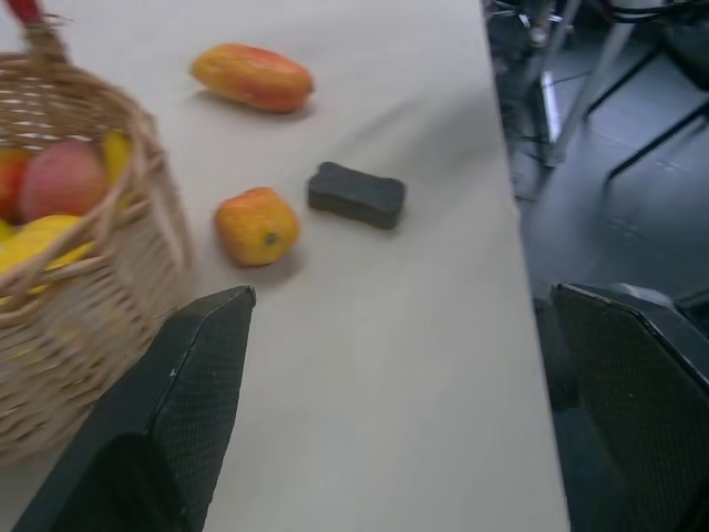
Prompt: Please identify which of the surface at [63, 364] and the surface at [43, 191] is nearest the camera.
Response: The surface at [63, 364].

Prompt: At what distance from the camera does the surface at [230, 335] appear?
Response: Around 8.5 cm.

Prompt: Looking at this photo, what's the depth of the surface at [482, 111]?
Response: Around 43.7 cm.

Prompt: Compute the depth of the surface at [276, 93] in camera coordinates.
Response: Around 38.1 cm.

